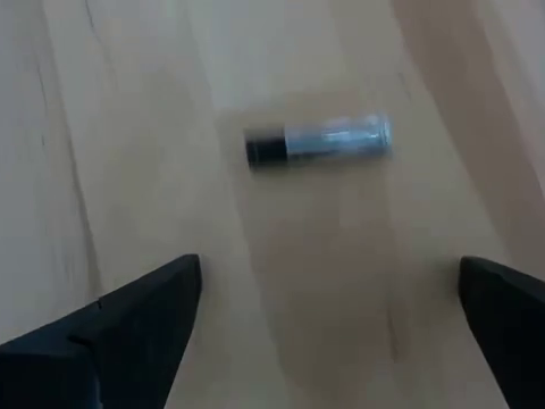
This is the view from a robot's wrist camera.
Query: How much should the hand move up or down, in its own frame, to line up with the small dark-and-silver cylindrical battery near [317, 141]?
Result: Up 3.4cm.
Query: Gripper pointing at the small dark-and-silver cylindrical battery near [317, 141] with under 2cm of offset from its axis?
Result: Nope.
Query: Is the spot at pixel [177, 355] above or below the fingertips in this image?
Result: Below.
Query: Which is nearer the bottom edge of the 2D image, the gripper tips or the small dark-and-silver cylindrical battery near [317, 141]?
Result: The gripper tips.
